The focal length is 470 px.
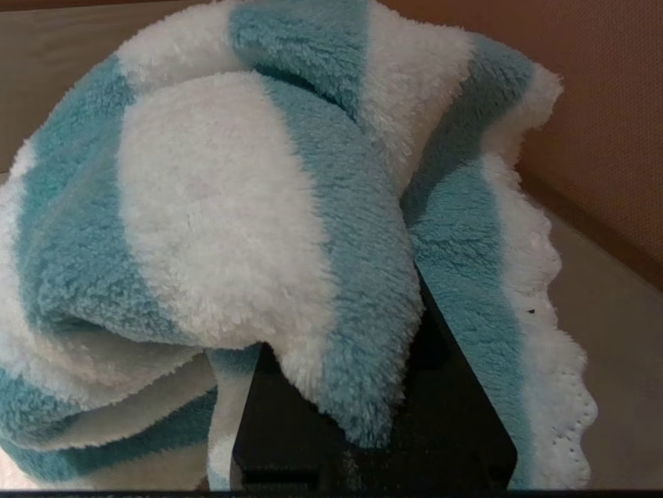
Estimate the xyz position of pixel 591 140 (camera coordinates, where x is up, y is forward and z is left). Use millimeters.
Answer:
(50, 222, -120)

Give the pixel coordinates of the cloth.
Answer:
[219, 221]

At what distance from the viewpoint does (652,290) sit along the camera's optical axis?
0.199 m

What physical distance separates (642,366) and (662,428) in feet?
0.096

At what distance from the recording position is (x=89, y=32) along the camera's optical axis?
0.412 m

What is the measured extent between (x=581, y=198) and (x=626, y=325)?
0.063 metres

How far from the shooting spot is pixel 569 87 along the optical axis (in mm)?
225

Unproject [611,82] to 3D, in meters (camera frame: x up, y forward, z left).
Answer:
(0.073, 0.208, -0.121)

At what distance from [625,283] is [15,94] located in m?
0.493

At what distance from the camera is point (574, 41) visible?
0.708 feet

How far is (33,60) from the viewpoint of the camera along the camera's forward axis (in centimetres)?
40.4

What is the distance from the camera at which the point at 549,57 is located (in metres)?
0.228

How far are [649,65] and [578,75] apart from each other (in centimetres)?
3.0

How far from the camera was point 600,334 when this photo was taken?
225mm

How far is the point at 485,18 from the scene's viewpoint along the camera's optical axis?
25.4cm
